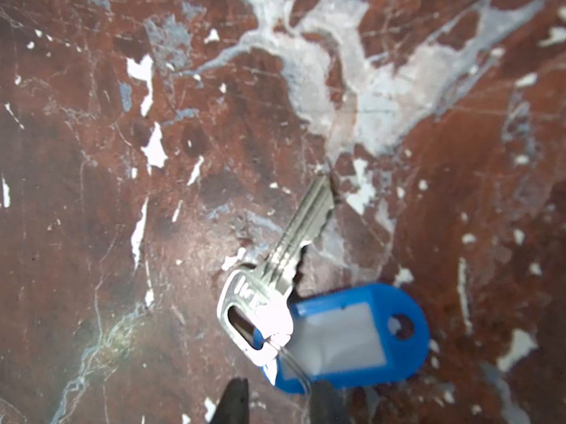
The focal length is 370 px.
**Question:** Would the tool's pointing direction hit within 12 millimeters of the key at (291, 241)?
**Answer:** no

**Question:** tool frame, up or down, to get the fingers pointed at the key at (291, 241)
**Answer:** up

